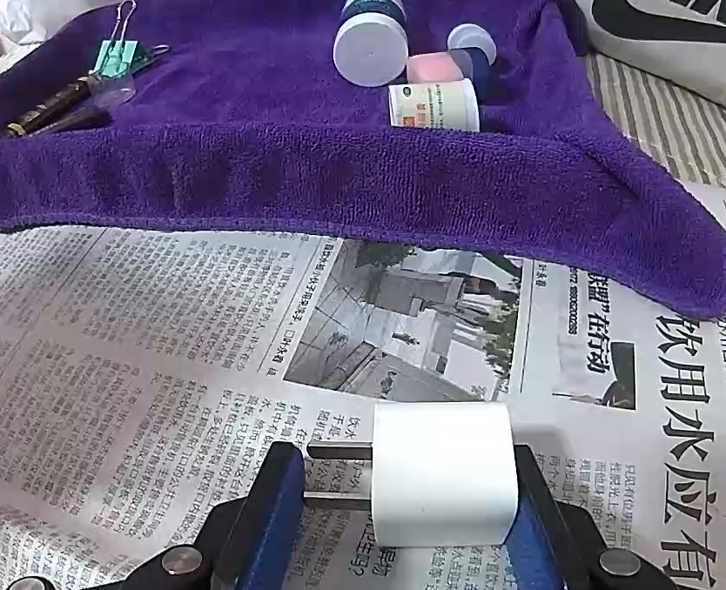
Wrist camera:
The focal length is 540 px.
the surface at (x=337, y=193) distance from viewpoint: 17.0 cm
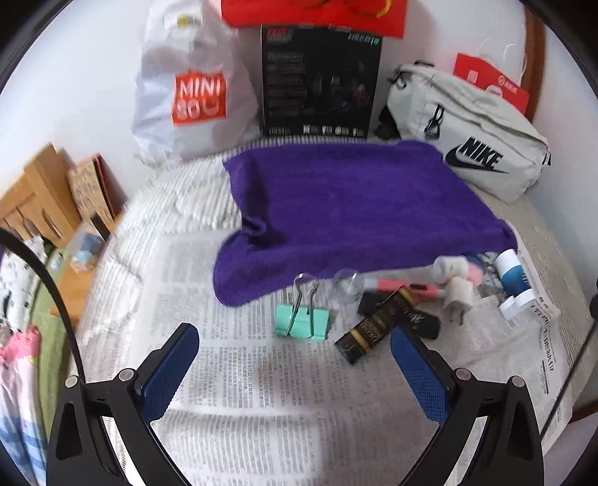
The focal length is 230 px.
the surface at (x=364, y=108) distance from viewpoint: 35.8 cm
